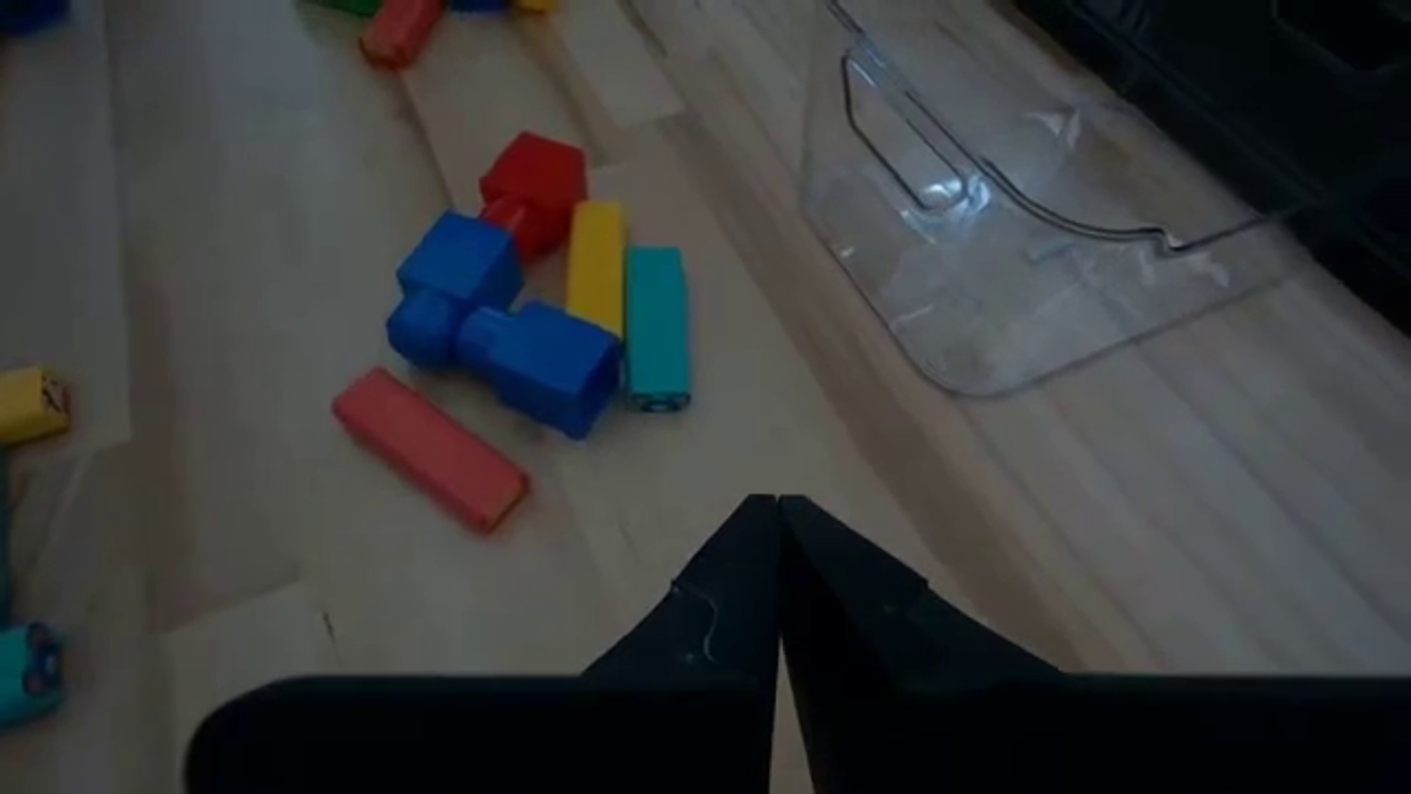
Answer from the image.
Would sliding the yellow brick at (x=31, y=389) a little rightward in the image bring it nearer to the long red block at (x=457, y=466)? yes
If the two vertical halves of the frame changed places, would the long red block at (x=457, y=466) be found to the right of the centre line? yes
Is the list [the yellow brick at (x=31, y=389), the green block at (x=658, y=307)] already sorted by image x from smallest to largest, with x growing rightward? yes
